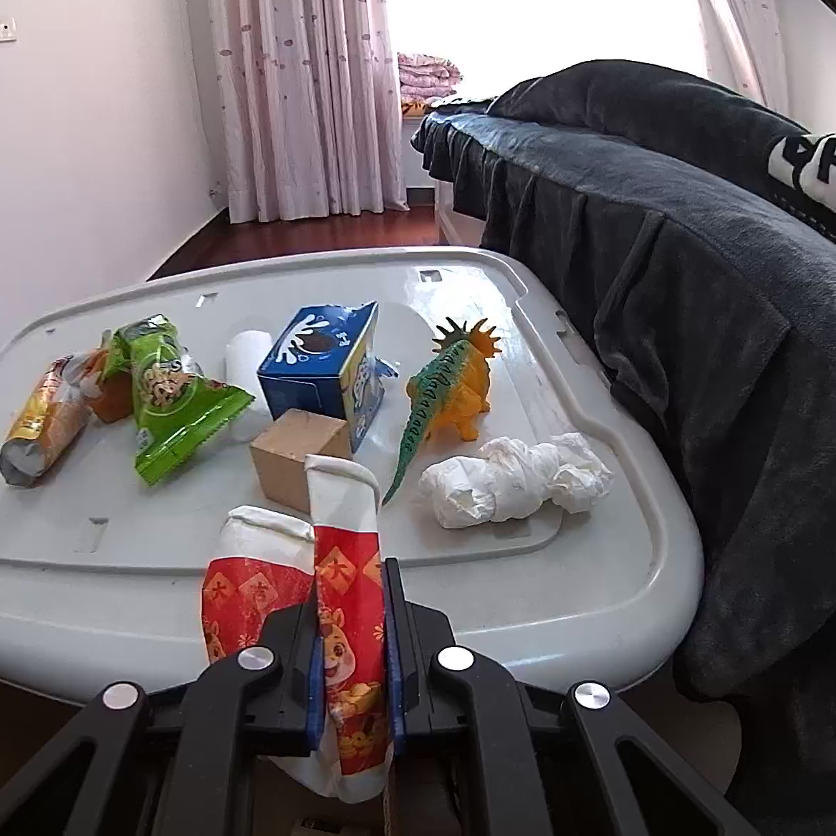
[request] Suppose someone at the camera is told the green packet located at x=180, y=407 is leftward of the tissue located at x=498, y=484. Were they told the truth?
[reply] yes
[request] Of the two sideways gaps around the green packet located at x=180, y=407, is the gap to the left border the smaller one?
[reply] yes
